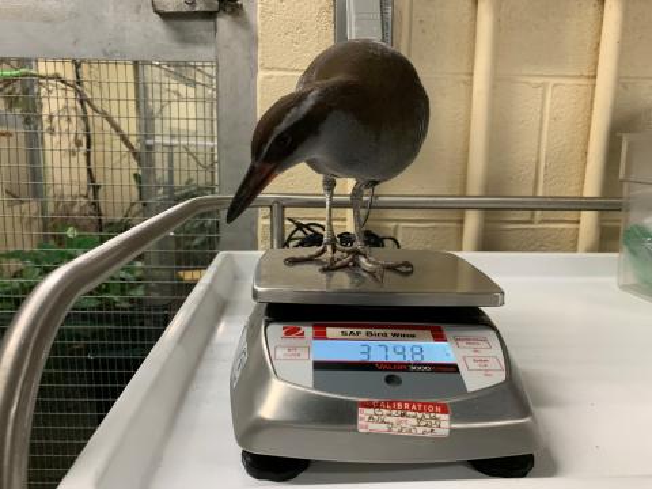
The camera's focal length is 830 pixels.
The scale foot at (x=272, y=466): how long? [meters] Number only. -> 0.05
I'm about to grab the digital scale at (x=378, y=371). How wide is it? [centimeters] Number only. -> 22
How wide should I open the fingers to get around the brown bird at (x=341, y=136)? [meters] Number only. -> 0.12
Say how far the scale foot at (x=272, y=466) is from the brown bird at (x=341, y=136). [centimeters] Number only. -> 26
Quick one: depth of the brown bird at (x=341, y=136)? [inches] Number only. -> 26
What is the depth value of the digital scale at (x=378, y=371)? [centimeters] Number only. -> 63
